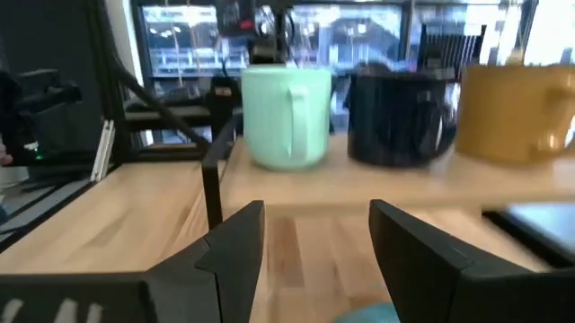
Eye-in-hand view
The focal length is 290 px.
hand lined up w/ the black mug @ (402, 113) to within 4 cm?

No

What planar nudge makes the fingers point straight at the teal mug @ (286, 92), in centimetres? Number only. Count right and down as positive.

-1.6, -2.5

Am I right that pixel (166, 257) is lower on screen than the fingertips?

Yes

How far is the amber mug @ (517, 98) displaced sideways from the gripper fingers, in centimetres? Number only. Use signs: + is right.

19.5

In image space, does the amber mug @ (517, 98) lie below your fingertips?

No

